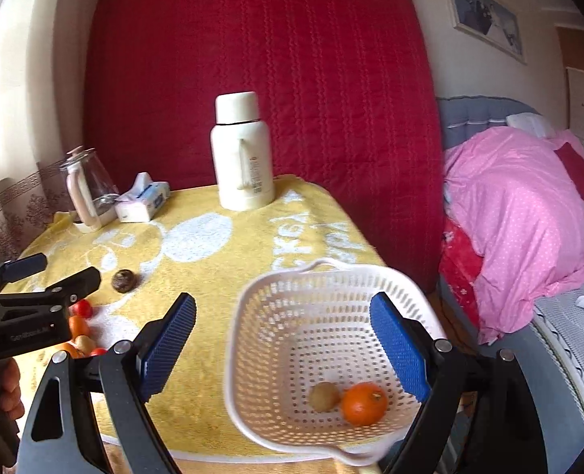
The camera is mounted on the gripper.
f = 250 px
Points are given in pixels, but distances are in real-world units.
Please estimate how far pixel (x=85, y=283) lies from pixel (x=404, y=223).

117.3cm.

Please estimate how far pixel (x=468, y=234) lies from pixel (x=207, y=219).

112.8cm.

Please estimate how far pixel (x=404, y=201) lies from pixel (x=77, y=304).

118.4cm.

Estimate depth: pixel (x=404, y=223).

108.3cm.

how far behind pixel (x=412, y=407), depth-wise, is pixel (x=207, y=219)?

33.3cm.

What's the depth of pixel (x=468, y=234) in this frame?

97.0cm.

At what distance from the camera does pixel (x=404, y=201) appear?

105.3cm.

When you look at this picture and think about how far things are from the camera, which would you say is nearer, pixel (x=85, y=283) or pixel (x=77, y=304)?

Pixel (x=85, y=283).

